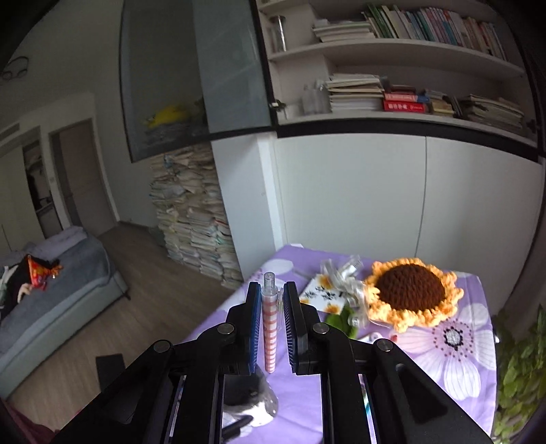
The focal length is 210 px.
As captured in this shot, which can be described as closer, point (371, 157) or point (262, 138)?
point (371, 157)

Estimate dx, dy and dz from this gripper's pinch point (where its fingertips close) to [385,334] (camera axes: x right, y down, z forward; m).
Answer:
(0.197, 0.139, 0.169)

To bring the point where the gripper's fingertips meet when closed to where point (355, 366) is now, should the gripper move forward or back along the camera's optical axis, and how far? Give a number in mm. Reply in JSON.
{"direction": "back", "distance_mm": 76}

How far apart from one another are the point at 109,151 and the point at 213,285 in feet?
9.18

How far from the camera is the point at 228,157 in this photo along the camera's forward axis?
2.472 feet

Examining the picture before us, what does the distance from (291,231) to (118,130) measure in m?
2.68

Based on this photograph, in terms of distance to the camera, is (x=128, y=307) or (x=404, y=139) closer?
(x=404, y=139)

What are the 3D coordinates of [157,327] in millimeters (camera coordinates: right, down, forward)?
(-657, 544, 999)

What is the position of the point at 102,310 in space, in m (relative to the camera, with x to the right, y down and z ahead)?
(-1.152, 0.524, 1.016)

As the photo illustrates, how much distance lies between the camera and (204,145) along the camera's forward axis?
2.920 ft

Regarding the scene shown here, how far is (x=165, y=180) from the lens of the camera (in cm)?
122.9

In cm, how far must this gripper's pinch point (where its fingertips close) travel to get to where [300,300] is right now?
27.0

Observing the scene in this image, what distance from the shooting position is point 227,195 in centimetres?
84.6

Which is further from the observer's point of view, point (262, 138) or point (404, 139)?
point (262, 138)

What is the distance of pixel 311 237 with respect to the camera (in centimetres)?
80.6

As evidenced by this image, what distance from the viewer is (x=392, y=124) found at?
0.49 metres

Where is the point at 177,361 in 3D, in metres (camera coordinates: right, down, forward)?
(-0.034, 0.046, 0.061)

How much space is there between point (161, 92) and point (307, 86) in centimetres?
51.0

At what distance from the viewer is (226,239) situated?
1.13m

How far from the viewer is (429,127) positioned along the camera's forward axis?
0.43 m

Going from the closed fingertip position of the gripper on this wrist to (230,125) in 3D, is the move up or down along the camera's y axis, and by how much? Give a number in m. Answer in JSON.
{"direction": "up", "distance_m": 0.338}

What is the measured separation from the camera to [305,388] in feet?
0.80

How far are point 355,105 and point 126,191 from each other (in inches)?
117.16

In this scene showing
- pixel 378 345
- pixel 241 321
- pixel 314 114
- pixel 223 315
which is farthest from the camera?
pixel 314 114

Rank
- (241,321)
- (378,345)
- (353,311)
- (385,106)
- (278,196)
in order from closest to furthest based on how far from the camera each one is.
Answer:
1. (378,345)
2. (241,321)
3. (353,311)
4. (385,106)
5. (278,196)

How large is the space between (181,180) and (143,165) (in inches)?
47.48

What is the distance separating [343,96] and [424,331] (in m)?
0.67
